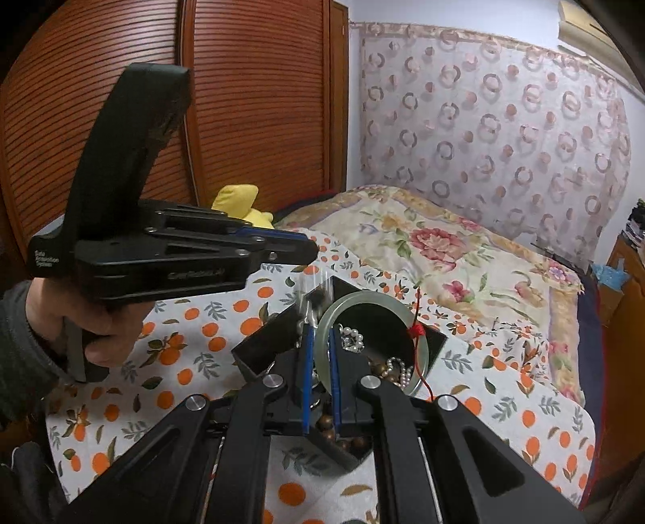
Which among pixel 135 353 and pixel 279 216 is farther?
pixel 279 216

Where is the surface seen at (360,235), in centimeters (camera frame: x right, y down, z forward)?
(15.5, -14.6, 97.4)

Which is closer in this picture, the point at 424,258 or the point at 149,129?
the point at 149,129

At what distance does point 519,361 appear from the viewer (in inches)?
15.52

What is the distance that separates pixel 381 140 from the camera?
1.90 meters

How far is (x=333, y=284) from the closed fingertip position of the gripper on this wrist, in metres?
0.13

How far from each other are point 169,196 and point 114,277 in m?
0.85

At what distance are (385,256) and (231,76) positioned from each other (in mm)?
884

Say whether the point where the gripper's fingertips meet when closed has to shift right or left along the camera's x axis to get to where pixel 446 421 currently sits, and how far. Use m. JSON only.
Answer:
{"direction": "right", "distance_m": 0.036}

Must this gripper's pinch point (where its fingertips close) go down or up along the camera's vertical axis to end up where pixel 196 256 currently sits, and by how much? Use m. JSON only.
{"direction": "up", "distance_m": 0.042}

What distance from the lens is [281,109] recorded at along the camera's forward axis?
34.91 inches

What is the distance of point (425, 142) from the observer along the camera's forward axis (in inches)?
65.19

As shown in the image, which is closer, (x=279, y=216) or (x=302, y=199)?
(x=279, y=216)

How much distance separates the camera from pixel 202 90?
59.8cm

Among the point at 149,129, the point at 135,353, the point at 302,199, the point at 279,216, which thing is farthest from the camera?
the point at 302,199

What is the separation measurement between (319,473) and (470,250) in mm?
1030

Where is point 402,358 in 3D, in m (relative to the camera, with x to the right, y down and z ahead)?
(0.081, 0.086, 0.227)

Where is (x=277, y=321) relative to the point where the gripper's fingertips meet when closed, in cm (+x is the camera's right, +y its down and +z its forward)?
(-3.9, 0.7, 8.4)

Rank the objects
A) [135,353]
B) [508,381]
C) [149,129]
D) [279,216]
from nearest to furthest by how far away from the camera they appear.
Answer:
[149,129]
[508,381]
[135,353]
[279,216]

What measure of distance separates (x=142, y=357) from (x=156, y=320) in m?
0.06

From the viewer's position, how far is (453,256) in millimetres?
893

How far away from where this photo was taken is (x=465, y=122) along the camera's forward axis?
1.36m

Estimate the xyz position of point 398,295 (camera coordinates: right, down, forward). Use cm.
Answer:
(22.1, 6.6, 68.2)

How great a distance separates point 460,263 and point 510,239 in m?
1.20

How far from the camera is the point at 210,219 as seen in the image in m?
0.16

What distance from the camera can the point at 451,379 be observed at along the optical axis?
0.21m

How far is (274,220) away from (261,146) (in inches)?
12.67
